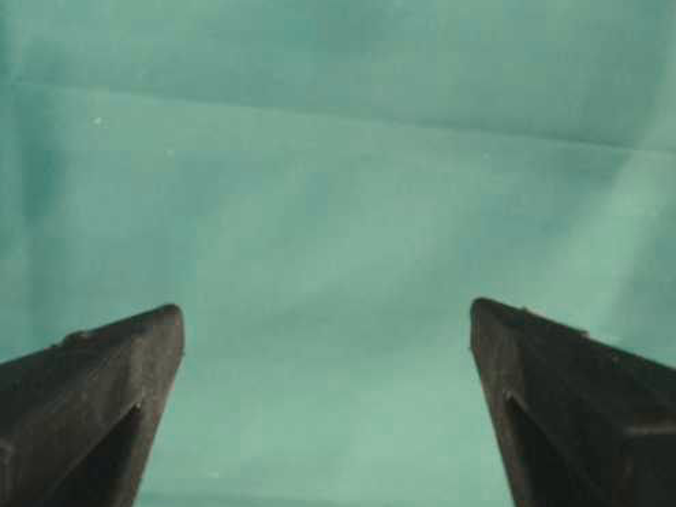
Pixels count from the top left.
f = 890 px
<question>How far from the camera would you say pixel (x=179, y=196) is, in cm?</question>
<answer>Roughly 39.1 centimetres.</answer>
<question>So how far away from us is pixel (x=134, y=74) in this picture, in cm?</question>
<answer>That's 37.3 centimetres.</answer>
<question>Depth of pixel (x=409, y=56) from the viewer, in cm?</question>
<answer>36.0 centimetres.</answer>
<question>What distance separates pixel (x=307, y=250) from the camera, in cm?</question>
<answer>Roughly 39.4 centimetres.</answer>
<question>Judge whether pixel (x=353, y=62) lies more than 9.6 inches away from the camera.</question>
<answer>yes</answer>
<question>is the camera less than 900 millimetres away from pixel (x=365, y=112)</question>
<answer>yes</answer>
